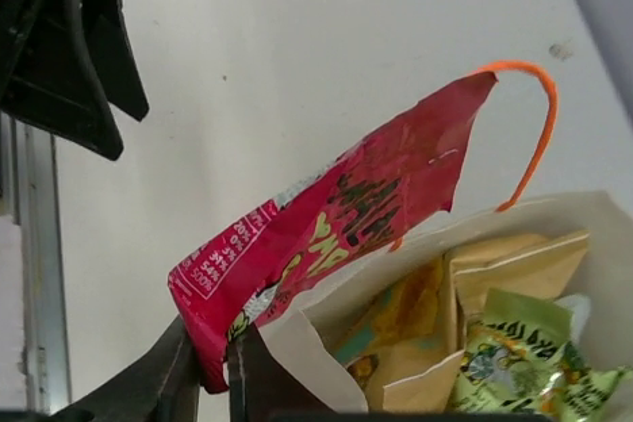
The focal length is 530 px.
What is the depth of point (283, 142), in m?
0.626
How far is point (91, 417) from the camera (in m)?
0.074
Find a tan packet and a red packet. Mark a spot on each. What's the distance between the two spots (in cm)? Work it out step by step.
Tan packet: at (538, 271), depth ≈ 35.9 cm
Red packet: at (396, 179), depth ≈ 11.6 cm
Offset in the image plane ≈ 17.1 cm
Depth offset = 35.9 - 11.6 = 24.3 cm
Total distance = sqrt(offset in the image plane^2 + depth offset^2) = sqrt(17.1^2 + 24.3^2) = 29.7 cm
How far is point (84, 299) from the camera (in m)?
0.557
